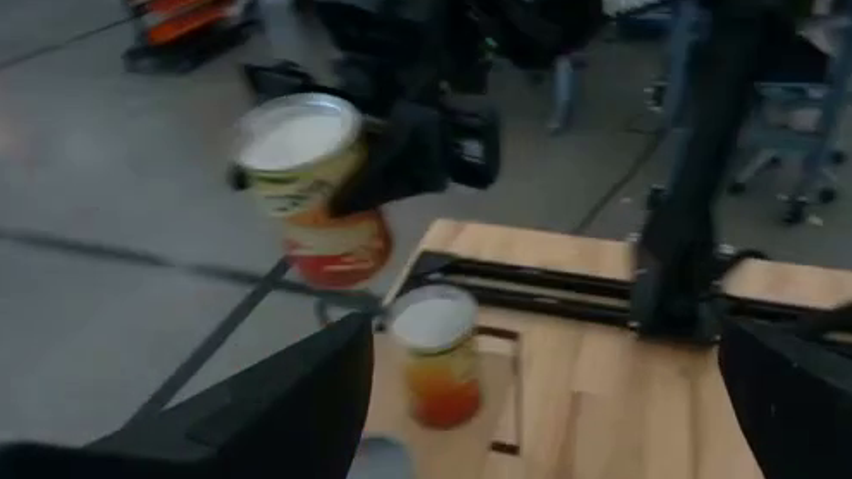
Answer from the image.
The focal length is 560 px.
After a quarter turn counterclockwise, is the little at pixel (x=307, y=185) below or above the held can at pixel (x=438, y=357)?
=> below
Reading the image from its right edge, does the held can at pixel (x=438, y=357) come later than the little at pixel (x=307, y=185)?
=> no
